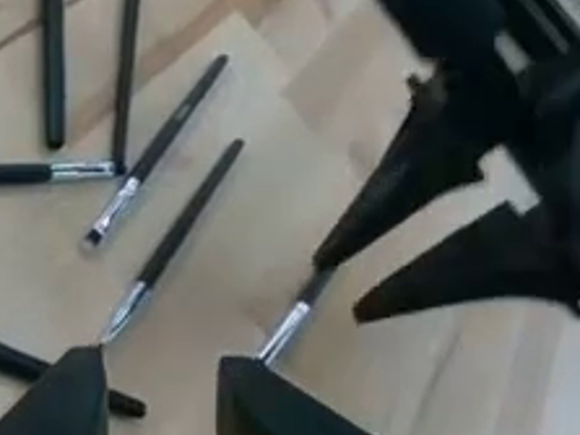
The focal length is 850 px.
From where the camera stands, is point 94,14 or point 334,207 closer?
point 94,14

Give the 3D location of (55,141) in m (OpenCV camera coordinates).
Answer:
(-0.082, -0.027, 0.286)

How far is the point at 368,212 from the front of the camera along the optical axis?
1.054 feet

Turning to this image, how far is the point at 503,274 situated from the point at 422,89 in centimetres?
7.1

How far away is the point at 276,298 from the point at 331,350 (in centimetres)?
3.2

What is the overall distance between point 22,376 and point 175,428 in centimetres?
5.8

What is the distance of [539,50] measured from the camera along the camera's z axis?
2.222ft

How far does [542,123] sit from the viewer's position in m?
0.296

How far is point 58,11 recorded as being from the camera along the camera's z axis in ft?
1.037

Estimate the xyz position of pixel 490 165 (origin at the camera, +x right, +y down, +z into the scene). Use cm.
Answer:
(11.4, -3.1, 54.3)

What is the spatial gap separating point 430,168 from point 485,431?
155mm

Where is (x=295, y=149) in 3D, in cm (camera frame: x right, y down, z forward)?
(0.0, -3.1, 39.9)

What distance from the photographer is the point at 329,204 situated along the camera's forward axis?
1.309 feet

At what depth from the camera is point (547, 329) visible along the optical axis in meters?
0.497

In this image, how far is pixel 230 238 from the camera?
1.107ft

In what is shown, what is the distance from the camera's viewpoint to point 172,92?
35.4 centimetres

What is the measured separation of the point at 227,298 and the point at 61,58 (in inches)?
4.29

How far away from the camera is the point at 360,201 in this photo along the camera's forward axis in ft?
1.072

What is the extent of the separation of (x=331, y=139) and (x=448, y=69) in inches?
5.53
